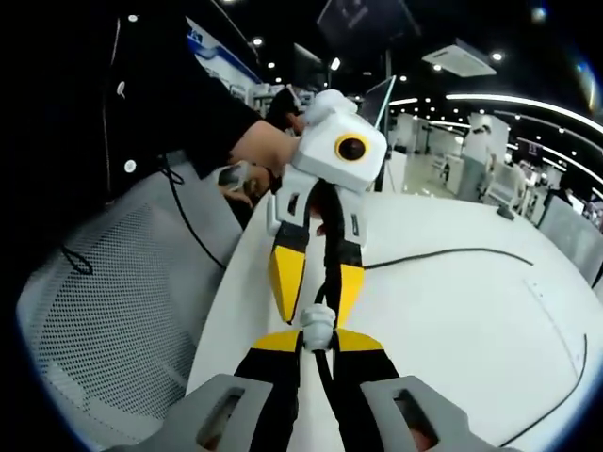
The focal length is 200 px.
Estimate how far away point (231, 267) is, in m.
0.287
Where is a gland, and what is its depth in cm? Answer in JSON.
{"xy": [317, 325], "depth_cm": 10.8}
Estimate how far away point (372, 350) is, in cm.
7.8
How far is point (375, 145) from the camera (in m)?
0.148
